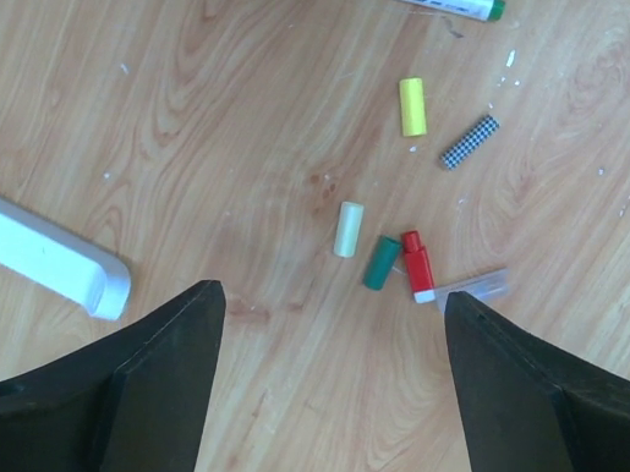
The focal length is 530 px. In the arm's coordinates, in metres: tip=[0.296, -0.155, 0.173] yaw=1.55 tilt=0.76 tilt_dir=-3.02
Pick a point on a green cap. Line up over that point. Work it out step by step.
Green cap: pixel (390, 248)
Going straight down, the gripper lands at: (371, 228)
Gap right in the picture ≈ 0.012 m
Gap up in the picture ≈ -0.011 m
Picture right, in the arm's axes = (cos(yaw), sin(yaw)) = (cos(1.55), sin(1.55)) = (0.021, 1.000)
Picture up, in the arm's axes = (-sin(yaw), cos(yaw)) = (-1.000, 0.021)
Move = gap right · picture right + gap up · picture up = 0.012 · (0.021, 1.000) + (-0.011) · (-1.000, 0.021) = (0.011, 0.012) m
New position = tip + move = (0.296, -0.155) + (0.011, 0.012) = (0.307, -0.143) m
Distance to move = √(0.011² + 0.012²) = 0.016 m
Lined up already (within 0.02 m)? 0.016 < 0.02, so yes
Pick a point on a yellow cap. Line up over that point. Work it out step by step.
Yellow cap: pixel (412, 89)
Going straight down, the gripper lands at: (371, 228)
Gap right in the picture ≈ 0.021 m
Gap up in the picture ≈ 0.076 m
Picture right, in the arm's axes = (cos(yaw), sin(yaw)) = (cos(1.55), sin(1.55)) = (0.021, 1.000)
Picture up, in the arm's axes = (-sin(yaw), cos(yaw)) = (-1.000, 0.021)
Move = gap right · picture right + gap up · picture up = 0.021 · (0.021, 1.000) + 0.076 · (-1.000, 0.021) = (-0.076, 0.023) m
New position = tip + move = (0.296, -0.155) + (-0.076, 0.023) = (0.220, -0.132) m
Distance to move = √((-0.076)² + 0.023²) = 0.079 m
Lined up already (within 0.02 m)? 0.079 ≥ 0.02, so no
